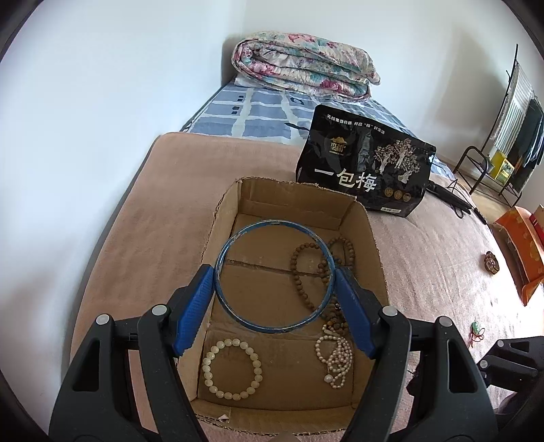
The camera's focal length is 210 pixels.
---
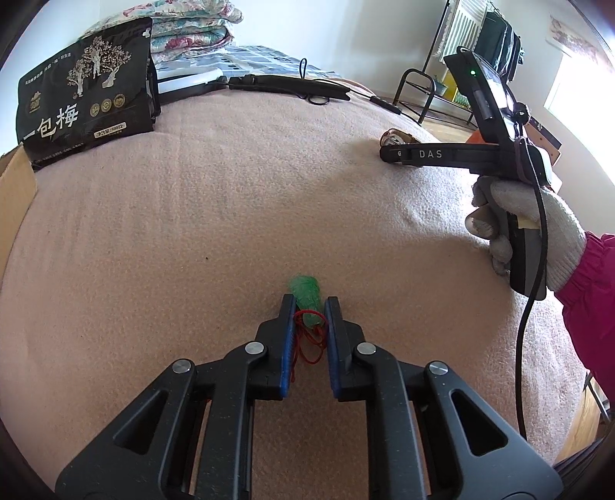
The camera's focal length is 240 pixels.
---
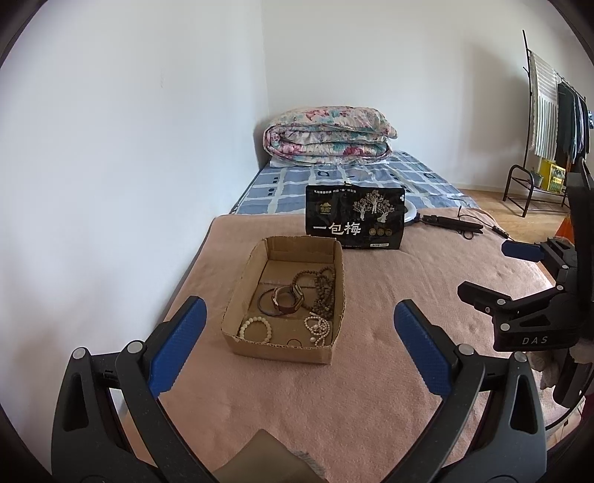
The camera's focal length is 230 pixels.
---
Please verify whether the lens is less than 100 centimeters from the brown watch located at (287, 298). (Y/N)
Y

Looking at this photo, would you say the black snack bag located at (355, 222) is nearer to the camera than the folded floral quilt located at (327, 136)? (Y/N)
Y

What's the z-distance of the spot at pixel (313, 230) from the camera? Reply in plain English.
The spot at pixel (313, 230) lies at roughly 53.8 centimeters from the camera.

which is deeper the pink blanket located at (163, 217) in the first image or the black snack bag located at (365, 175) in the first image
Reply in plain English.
Between the pink blanket located at (163, 217) in the first image and the black snack bag located at (365, 175) in the first image, the more distant from the lens is the black snack bag.

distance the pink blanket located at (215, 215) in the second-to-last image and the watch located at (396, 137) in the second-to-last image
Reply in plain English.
A string stretched from the pink blanket located at (215, 215) in the second-to-last image to the watch located at (396, 137) in the second-to-last image would measure 20.7 centimeters.

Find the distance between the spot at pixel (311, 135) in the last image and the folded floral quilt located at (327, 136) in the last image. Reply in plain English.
The Euclidean distance from the spot at pixel (311, 135) in the last image to the folded floral quilt located at (327, 136) in the last image measures 8.5 centimeters.

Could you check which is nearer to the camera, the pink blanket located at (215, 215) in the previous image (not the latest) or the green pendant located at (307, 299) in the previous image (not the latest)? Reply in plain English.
Between the pink blanket located at (215, 215) in the previous image (not the latest) and the green pendant located at (307, 299) in the previous image (not the latest), the one closer to the camera is the green pendant.

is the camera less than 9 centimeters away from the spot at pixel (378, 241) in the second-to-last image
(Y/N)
N

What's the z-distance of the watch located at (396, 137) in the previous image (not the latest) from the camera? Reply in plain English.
The image puts the watch located at (396, 137) in the previous image (not the latest) at a depth of 23.5 centimeters.

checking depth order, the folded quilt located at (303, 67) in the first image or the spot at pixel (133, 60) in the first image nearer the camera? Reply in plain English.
Of the spot at pixel (133, 60) in the first image and the folded quilt located at (303, 67) in the first image, the one nearer the lens is the spot at pixel (133, 60) in the first image.

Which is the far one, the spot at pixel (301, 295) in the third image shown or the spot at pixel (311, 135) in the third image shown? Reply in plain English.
Out of the spot at pixel (301, 295) in the third image shown and the spot at pixel (311, 135) in the third image shown, the one further from the camera is the spot at pixel (311, 135) in the third image shown.

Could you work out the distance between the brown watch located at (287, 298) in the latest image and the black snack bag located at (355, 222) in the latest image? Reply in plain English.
The straight-line distance between the brown watch located at (287, 298) in the latest image and the black snack bag located at (355, 222) in the latest image is 23.8 centimeters.

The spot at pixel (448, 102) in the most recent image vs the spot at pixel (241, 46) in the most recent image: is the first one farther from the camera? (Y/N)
Y

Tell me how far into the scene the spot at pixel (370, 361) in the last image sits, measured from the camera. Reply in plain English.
The distance between the lens and the spot at pixel (370, 361) in the last image is 29.9 centimeters.

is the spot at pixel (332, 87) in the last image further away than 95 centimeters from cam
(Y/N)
Y

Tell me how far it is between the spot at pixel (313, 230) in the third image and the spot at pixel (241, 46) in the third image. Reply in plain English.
A straight line from the spot at pixel (313, 230) in the third image to the spot at pixel (241, 46) in the third image would be 98.8 centimeters long.

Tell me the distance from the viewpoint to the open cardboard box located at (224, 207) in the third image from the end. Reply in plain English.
In camera coordinates, the open cardboard box located at (224, 207) in the third image from the end has a depth of 22.8 centimeters.

